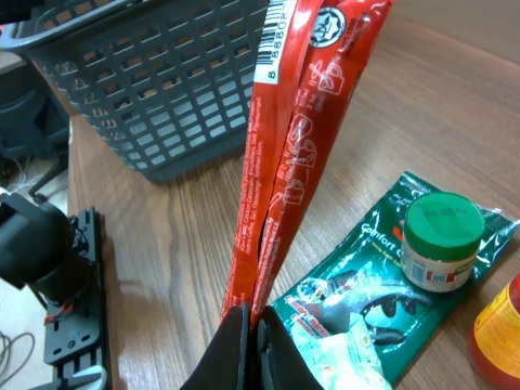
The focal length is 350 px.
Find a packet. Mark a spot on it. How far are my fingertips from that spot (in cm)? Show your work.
Where the fingertips would meet: pixel (252, 323), depth ≈ 9.5 cm
Packet: pixel (356, 283), depth ≈ 37.7 cm
Ahead = object depth - fingertip depth = 37.7 - 9.5 = 28.2 cm
Right of the fingertips ≈ 11.2 cm
Down from the fingertips ≈ 6.1 cm
Straight-line distance = √(ahead² + right² + down²) = √(28.2² + 11.2² + 6.1²) = 30.9 cm
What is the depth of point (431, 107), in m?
0.563
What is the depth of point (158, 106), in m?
0.495
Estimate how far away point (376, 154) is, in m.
0.522
